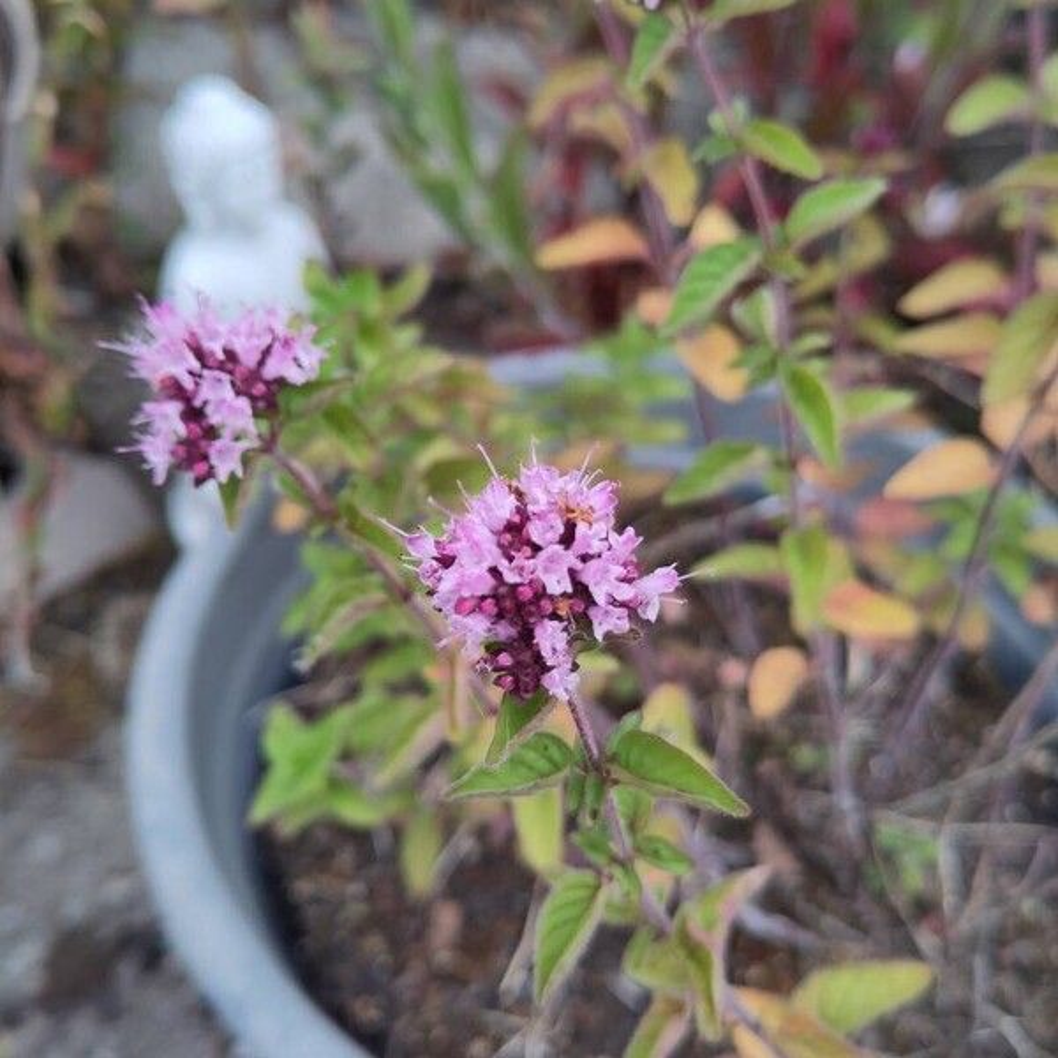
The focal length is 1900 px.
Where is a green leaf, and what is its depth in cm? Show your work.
Pixel: (670, 773)
Endpoints: (614, 746), (748, 812)
Size in the image = sqrt((748 - 614)^2 + (812 - 746)^2) = 149 px
True size ≈ 1.7 cm
Depth = focal length * true size / size in the image = 1900 * 1.7 / 149 = 21.7 cm
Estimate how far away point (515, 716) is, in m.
0.21
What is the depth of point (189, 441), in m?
0.23
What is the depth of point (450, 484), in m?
0.28
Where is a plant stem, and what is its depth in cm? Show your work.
Pixel: (369, 558)
Endpoints: (270, 441), (492, 713)
Size in the image = sqrt((492 - 270)^2 + (713 - 441)^2) = 351 px
True size ≈ 4.6 cm
Depth = focal length * true size / size in the image = 1900 * 4.6 / 351 = 24.9 cm
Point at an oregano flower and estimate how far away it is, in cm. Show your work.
Pixel: (536, 575)
Endpoints: (427, 589), (674, 568)
Size in the image = sqrt((674 - 427)^2 + (589 - 568)^2) = 248 px
True size ≈ 2.6 cm
Depth = focal length * true size / size in the image = 1900 * 2.6 / 248 = 19.9 cm
